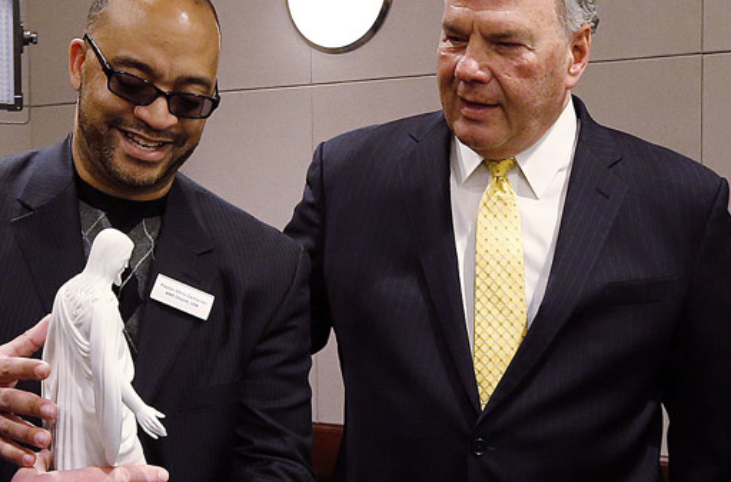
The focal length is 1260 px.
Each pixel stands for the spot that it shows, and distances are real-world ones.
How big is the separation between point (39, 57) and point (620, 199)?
2.87 meters

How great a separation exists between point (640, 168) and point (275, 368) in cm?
72

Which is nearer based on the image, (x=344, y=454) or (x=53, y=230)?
(x=53, y=230)

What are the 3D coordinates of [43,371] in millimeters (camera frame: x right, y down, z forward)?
(-419, 169, 1602)

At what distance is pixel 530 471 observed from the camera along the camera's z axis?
2.04m

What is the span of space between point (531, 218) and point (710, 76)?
1.27 meters

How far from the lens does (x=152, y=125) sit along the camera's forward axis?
1.87 m

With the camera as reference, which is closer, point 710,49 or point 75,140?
point 75,140

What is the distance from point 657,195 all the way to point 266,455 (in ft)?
2.59

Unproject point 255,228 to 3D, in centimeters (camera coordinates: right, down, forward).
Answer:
(-18, -2, 208)

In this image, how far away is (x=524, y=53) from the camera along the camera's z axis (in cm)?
213

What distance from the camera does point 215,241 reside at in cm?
200

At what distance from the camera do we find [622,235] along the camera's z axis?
211cm

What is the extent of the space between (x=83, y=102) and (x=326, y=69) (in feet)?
6.50

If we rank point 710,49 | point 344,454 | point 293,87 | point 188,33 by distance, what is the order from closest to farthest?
1. point 188,33
2. point 344,454
3. point 710,49
4. point 293,87

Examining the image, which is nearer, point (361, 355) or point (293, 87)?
point (361, 355)

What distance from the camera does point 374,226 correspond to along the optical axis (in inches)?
87.1

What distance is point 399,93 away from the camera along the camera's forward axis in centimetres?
372

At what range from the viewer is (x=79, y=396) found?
160cm

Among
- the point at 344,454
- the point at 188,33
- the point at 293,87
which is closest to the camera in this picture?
the point at 188,33

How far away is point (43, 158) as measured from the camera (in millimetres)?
2012

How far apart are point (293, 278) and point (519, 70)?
509 mm

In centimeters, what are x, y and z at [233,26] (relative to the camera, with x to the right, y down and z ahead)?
(-42, -68, 404)
